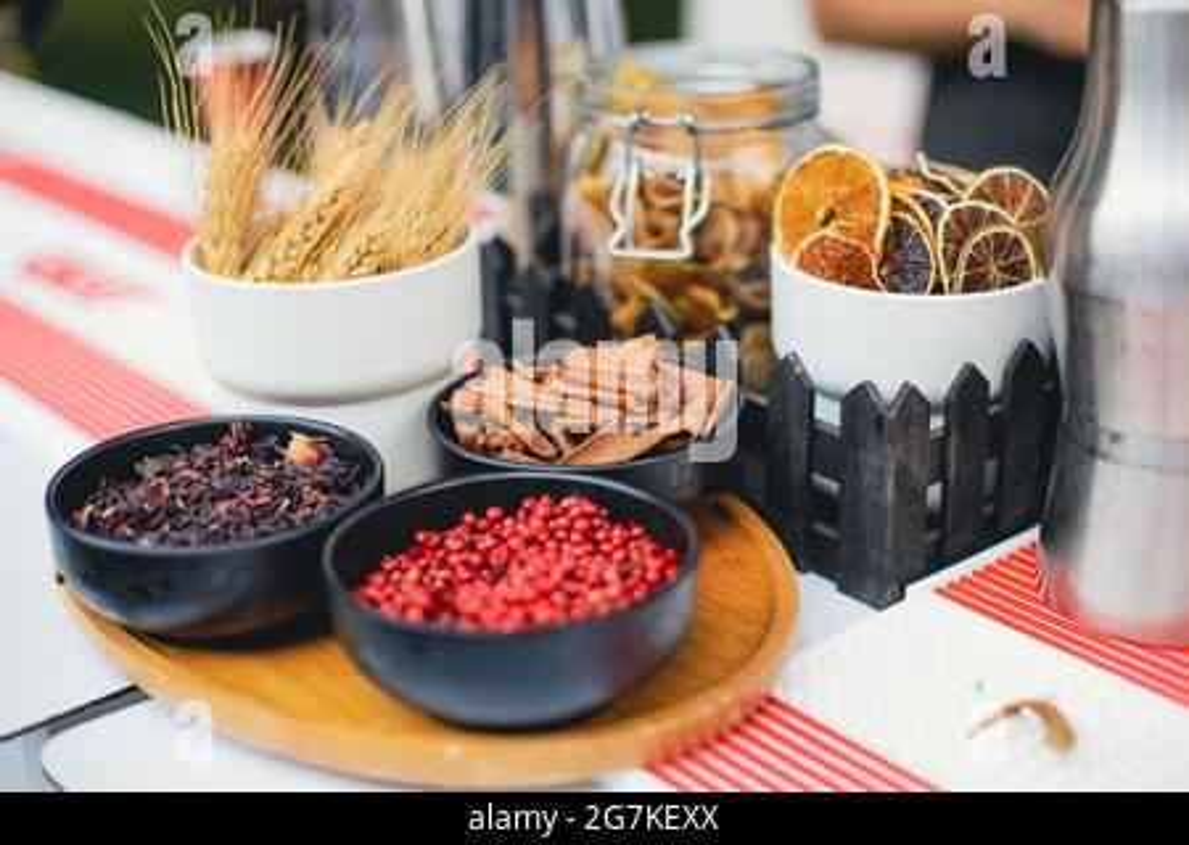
Operator: Can I get the width of the glass jar with clip lid? Answer in a sentence.
Robot: The glass jar with clip lid measures 9.4 cm across.
Operator: Can you estimate how long the white ceramic bowl at 336,328 is? Answer in a sentence.
Robot: The real-world length of the white ceramic bowl at 336,328 comes to approximately 11.7 cm.
Operator: Tell me the distance from the viewpoint to the white ceramic bowl at 336,328. Answer in a sentence.
Robot: In camera coordinates, the white ceramic bowl at 336,328 has a depth of 95.1 cm.
Operator: From end to end, how long is the black ceramic bowl at 519,656? Answer in a sentence.
Robot: Along its longest axis, the black ceramic bowl at 519,656 measures 12.3 cm.
Operator: Depth to the round wooden tray, please. Answer in a sentence.
Robot: The round wooden tray has a depth from the camera of 81.5 cm.
Operator: Need to know the nearer one: the black ceramic bowl at 519,656 or the glass jar with clip lid. Answer in a sentence.
Robot: Between the black ceramic bowl at 519,656 and the glass jar with clip lid, the lens is nearest to the black ceramic bowl.
